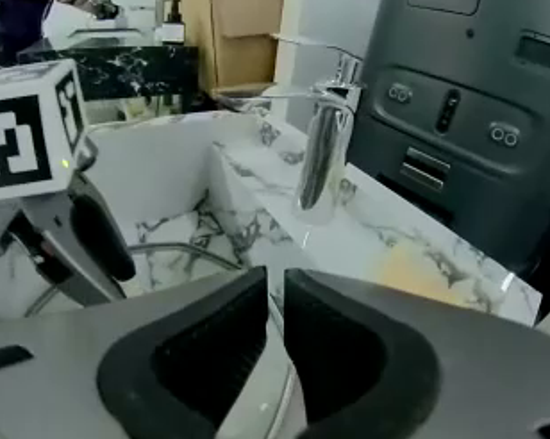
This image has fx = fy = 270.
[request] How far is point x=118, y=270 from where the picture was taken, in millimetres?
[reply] 244 mm.
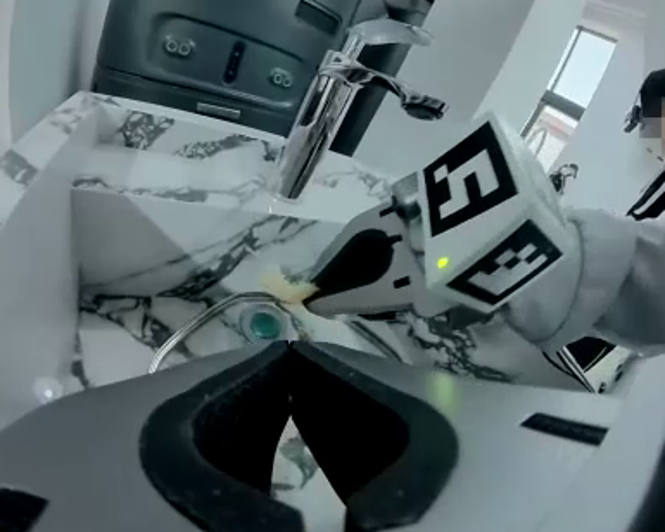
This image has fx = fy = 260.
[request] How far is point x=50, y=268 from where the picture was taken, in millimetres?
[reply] 111 mm.
